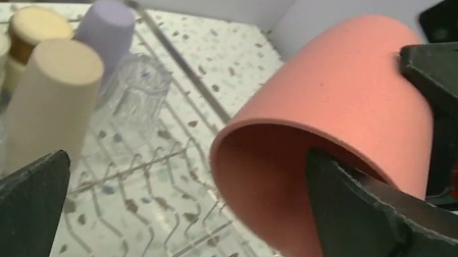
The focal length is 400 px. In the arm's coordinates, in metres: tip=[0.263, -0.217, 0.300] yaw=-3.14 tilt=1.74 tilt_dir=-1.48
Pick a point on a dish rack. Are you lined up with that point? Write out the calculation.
Dish rack: at (150, 255)
Going straight down, the gripper lands: below the picture
Error right in the picture ≈ 0.089 m
Error up in the picture ≈ 0.129 m
Picture right, in the arm's axes = (cos(yaw), sin(yaw)) = (cos(-3.14), sin(-3.14)) = (-1.000, -0.002)
Picture up, in the arm's axes = (-sin(yaw), cos(yaw)) = (0.002, -1.000)
Move = error right · picture right + error up · picture up = 0.089 · (-1.000, -0.002) + 0.129 · (0.002, -1.000) = (-0.089, -0.129) m
New position = tip + move = (0.263, -0.217) + (-0.089, -0.129) = (0.174, -0.346) m
Length of the move = √((-0.089)² + (-0.129)²) = 0.157 m
Lined up (within 0.02 m)? 0.157 ≥ 0.02, so no
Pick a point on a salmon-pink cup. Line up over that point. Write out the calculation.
Salmon-pink cup: at (341, 100)
Going straight down, the gripper lands: below the picture
Error right in the picture ≈ 0.032 m
Error up in the picture ≈ 0.000 m
Picture right, in the arm's axes = (cos(yaw), sin(yaw)) = (cos(-3.14), sin(-3.14)) = (-1.000, -0.002)
Picture up, in the arm's axes = (-sin(yaw), cos(yaw)) = (0.002, -1.000)
Move = error right · picture right + error up · picture up = 0.032 · (-1.000, -0.002) + 0.000 · (0.002, -1.000) = (-0.032, 0.000) m
New position = tip + move = (0.263, -0.217) + (-0.032, 0.000) = (0.231, -0.217) m
Length of the move = √((-0.032)² + 0.000²) = 0.032 m
Lined up before the move (within 0.02 m)? 0.032 ≥ 0.02, so no
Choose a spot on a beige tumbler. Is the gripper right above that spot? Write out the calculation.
Beige tumbler: at (51, 108)
Going straight down, the gripper lands: below the picture
Error right in the picture ≈ -0.060 m
Error up in the picture ≈ 0.157 m
Picture right, in the arm's axes = (cos(yaw), sin(yaw)) = (cos(-3.14), sin(-3.14)) = (-1.000, -0.002)
Picture up, in the arm's axes = (-sin(yaw), cos(yaw)) = (0.002, -1.000)
Move = error right · picture right + error up · picture up = -0.060 · (-1.000, -0.002) + 0.157 · (0.002, -1.000) = (0.060, -0.157) m
New position = tip + move = (0.263, -0.217) + (0.060, -0.157) = (0.323, -0.374) m
Length of the move = √(0.060² + (-0.157)²) = 0.168 m
Lined up (within 0.02 m)? 0.168 ≥ 0.02, so no
